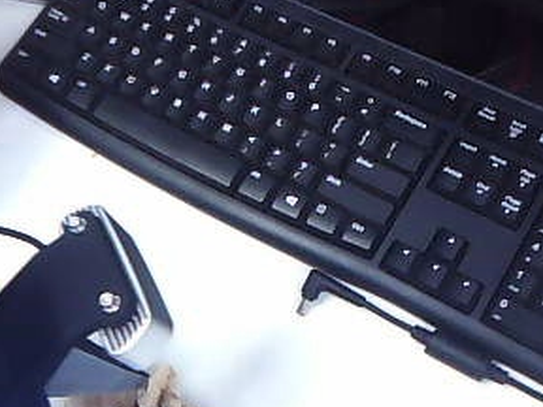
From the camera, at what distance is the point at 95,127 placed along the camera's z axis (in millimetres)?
565

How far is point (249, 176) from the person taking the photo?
20.93 inches

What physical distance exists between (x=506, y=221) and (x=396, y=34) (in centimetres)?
14.9

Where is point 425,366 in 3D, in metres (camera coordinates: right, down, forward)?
(0.088, 0.093, 0.487)

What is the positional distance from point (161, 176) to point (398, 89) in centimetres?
16.1

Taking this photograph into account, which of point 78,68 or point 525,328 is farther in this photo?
point 78,68

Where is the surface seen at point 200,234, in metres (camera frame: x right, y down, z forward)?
(-0.045, 0.020, 0.540)

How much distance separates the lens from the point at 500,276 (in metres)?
0.487

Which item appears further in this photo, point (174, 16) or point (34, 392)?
point (174, 16)

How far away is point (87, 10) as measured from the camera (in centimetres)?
60.1

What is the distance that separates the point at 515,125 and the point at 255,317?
0.643ft

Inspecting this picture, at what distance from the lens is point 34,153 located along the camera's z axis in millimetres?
579

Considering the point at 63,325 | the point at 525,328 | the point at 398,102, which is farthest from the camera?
the point at 398,102

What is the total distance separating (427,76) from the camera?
0.543 m

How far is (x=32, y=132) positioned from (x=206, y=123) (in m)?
0.127

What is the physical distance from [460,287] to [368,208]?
0.072 metres

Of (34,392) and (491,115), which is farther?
(491,115)

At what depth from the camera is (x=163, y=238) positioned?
54.0 centimetres

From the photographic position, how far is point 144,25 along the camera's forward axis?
1.930 ft

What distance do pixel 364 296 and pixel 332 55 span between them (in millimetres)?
160

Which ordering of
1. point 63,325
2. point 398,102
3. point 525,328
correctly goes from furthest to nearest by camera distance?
point 398,102, point 525,328, point 63,325

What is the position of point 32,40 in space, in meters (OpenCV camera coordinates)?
(-0.166, -0.113, 0.598)

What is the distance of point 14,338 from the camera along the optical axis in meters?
0.343
